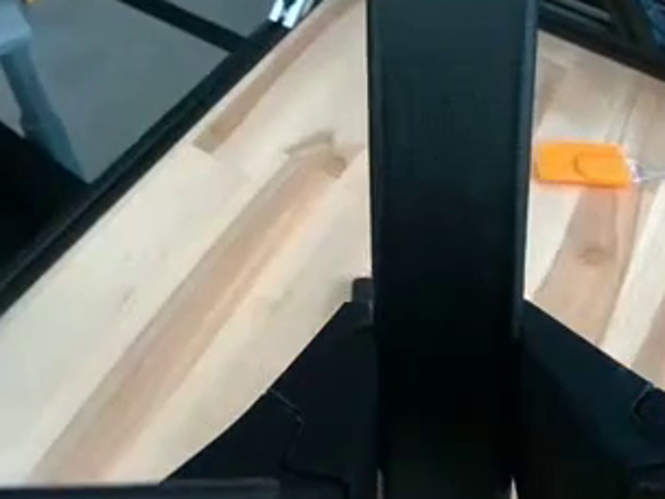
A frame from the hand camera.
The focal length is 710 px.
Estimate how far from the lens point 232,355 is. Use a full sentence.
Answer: The estimated depth of point 232,355 from the camera is 362 mm.
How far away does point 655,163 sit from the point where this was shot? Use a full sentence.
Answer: Relative to the camera, point 655,163 sits at a depth of 453 mm.
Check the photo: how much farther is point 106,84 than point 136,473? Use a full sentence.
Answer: In this image, point 106,84 is behind point 136,473 by roughly 1422 mm.
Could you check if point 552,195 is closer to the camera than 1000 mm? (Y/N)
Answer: Y.
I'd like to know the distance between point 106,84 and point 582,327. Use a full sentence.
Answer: Measured in 3D, the distance from point 106,84 to point 582,327 is 1592 mm.
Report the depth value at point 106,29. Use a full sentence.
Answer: Relative to the camera, point 106,29 sits at a depth of 1859 mm.
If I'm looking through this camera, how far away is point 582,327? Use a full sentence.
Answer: The distance between the camera and point 582,327 comes out to 382 mm.
